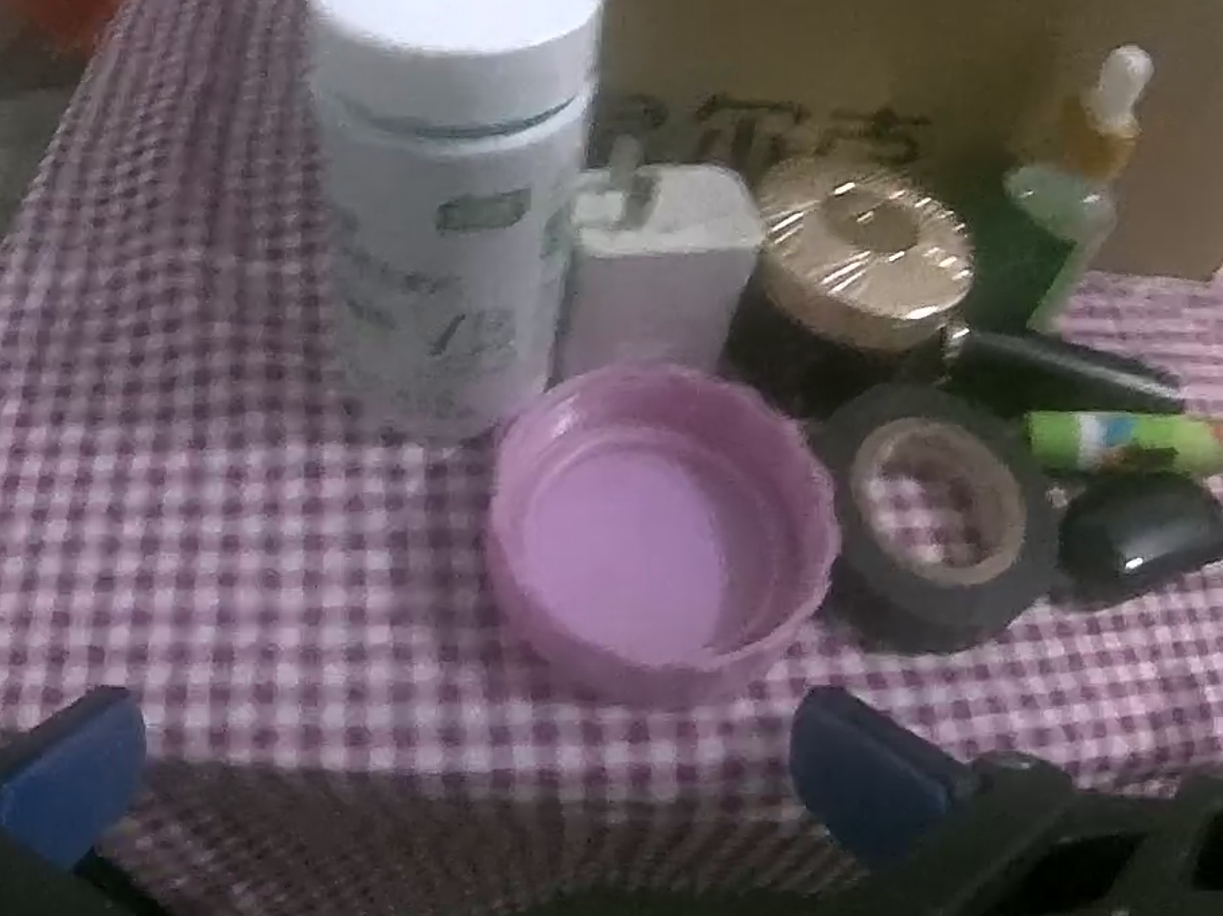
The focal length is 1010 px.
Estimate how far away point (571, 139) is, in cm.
17.9
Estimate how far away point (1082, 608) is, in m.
0.223
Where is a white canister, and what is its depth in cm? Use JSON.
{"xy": [455, 38], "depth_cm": 15.5}
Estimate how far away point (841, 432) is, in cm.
23.2
